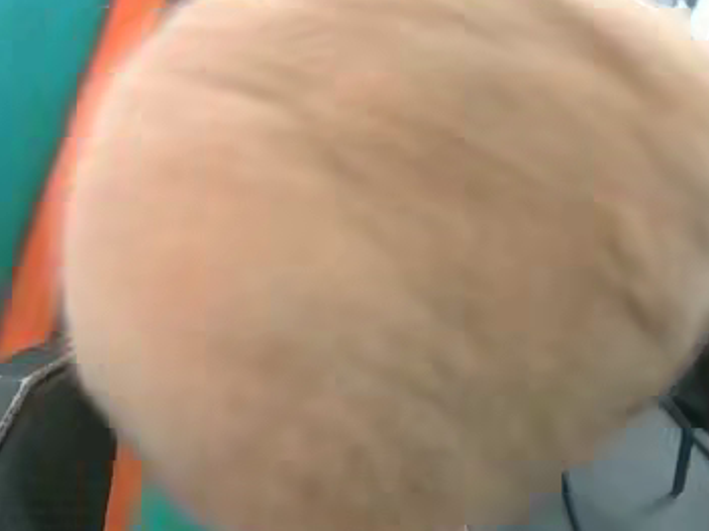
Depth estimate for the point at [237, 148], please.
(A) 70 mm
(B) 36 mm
A

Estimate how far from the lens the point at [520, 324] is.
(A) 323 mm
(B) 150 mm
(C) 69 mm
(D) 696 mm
C

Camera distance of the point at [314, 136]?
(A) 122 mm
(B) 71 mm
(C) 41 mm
B

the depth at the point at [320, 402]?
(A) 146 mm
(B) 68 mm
B

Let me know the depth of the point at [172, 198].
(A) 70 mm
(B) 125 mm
A

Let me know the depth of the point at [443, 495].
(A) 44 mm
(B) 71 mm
B

